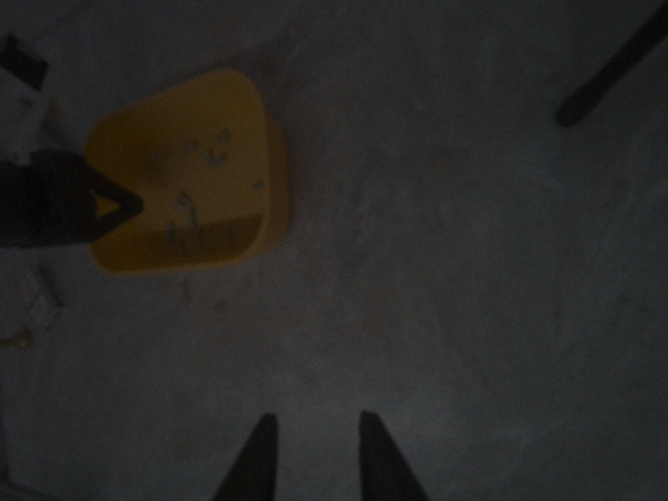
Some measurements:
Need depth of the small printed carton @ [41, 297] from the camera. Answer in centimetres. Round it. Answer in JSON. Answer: {"estimate_cm": 42}
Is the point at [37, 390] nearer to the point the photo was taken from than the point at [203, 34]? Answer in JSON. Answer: {"estimate": false}
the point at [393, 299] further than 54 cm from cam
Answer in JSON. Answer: {"estimate": false}
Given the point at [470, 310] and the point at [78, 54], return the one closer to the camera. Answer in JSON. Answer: {"estimate": "point at [470, 310]"}
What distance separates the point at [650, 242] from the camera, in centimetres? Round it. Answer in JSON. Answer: {"estimate_cm": 22}
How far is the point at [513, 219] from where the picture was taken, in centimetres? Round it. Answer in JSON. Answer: {"estimate_cm": 24}
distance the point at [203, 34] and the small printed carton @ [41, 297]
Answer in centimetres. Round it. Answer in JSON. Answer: {"estimate_cm": 45}
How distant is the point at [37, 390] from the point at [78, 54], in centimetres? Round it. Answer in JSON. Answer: {"estimate_cm": 53}
